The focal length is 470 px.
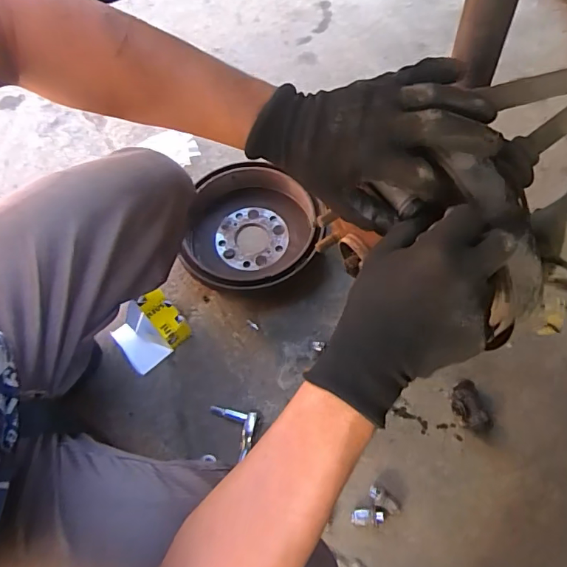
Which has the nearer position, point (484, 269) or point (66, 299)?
point (484, 269)

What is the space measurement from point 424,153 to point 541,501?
60.2cm

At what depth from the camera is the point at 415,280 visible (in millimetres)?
305

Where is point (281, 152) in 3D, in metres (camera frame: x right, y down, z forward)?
(-0.002, -0.107, 0.381)

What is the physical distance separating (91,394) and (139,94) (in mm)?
556

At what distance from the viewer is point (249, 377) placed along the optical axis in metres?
0.787

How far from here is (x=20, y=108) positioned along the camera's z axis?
3.489 feet

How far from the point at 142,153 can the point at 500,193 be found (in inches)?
18.46

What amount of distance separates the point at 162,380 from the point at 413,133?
2.006ft

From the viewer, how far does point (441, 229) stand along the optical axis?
309 millimetres

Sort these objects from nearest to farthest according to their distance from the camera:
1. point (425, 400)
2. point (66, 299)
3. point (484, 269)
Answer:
point (484, 269) → point (66, 299) → point (425, 400)

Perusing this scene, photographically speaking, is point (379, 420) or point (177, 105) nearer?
point (379, 420)

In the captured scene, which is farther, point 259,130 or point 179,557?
point 259,130

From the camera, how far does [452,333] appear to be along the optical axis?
30.7cm

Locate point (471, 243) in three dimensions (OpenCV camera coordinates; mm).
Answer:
(123, -26, 306)

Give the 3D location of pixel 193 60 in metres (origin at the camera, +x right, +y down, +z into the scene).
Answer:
(-0.071, -0.175, 0.366)

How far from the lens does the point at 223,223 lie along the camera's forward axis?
906mm

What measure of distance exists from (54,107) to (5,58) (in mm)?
850

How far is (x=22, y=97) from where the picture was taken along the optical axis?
108.2 cm

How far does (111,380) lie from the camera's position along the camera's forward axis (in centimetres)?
77.9

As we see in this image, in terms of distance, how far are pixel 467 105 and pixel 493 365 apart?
21.70 inches

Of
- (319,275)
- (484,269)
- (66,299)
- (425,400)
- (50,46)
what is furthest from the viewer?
(319,275)

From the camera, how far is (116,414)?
0.754 m
